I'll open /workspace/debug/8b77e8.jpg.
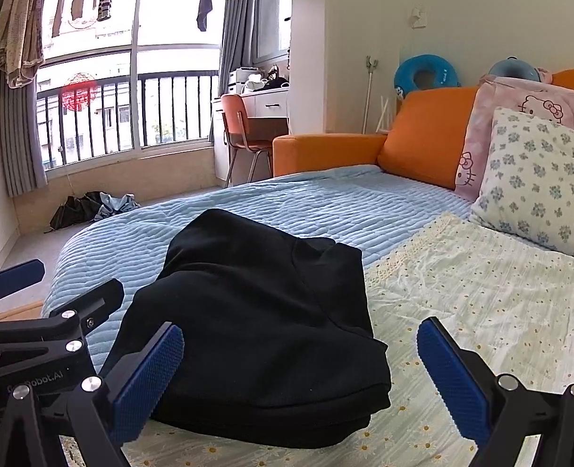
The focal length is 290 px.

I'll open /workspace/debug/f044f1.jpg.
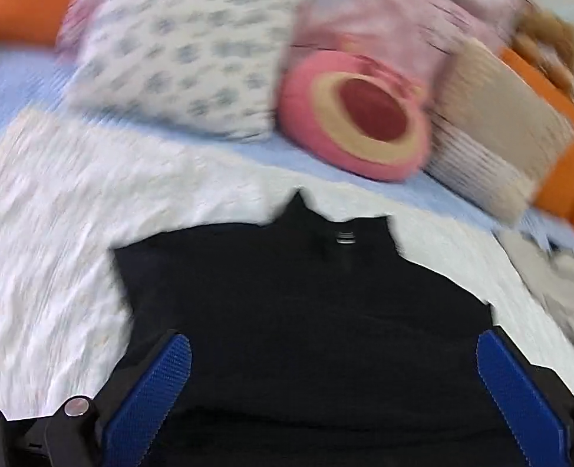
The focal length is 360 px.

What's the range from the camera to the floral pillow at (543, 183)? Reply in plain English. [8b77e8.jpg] The range from the camera to the floral pillow at (543, 183) is 48.7 centimeters.
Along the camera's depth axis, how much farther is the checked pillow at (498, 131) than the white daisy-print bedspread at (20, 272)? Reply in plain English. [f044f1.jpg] The range offset of the checked pillow at (498, 131) beyond the white daisy-print bedspread at (20, 272) is 41.9 centimeters.
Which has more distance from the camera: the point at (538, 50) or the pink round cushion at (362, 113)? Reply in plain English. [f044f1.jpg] In terms of distance to the camera, between the pink round cushion at (362, 113) and the point at (538, 50) the larger belongs to the point at (538, 50).
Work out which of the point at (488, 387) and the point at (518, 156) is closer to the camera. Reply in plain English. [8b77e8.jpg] When the point at (488, 387) and the point at (518, 156) are compared by distance to the camera, the closer is the point at (488, 387).
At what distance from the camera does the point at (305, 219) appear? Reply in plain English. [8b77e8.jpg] The point at (305, 219) lies at roughly 62.2 centimeters from the camera.
